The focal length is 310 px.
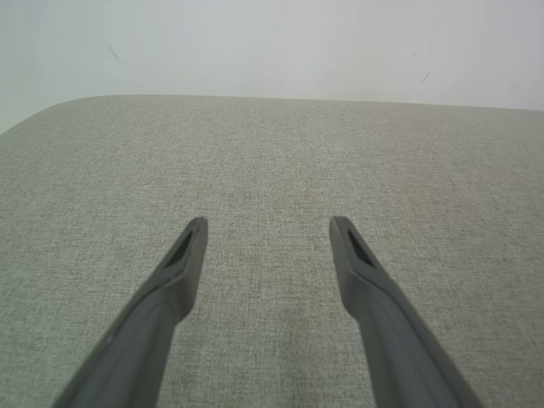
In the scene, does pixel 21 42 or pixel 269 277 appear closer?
pixel 269 277

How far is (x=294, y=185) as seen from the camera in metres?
0.23

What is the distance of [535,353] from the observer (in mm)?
145

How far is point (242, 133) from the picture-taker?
0.29 m

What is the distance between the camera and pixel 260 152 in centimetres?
26.6

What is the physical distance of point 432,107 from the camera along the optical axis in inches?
15.37

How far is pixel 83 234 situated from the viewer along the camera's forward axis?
188mm

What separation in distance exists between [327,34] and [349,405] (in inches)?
21.77

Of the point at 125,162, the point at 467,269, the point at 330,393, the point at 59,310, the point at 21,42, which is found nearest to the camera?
the point at 330,393

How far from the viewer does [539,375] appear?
0.14 metres

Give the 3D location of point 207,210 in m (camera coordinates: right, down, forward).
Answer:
(-0.045, 0.005, 0.207)

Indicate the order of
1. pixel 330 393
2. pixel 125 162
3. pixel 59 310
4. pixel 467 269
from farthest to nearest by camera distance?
pixel 125 162 → pixel 467 269 → pixel 59 310 → pixel 330 393

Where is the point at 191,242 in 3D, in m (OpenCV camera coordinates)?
(-0.025, 0.012, 0.091)

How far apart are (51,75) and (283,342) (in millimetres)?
643

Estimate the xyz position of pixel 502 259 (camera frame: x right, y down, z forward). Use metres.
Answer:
(0.143, 0.034, 0.184)

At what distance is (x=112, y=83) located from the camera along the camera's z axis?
55.2 cm

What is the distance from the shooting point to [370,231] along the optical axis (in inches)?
7.76

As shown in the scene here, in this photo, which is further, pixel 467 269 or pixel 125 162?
pixel 125 162

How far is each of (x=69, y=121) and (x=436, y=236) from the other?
37.7 centimetres

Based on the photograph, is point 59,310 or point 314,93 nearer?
point 59,310

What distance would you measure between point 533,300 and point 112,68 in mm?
646

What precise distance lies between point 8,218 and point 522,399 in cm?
31.9

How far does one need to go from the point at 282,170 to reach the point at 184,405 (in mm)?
173
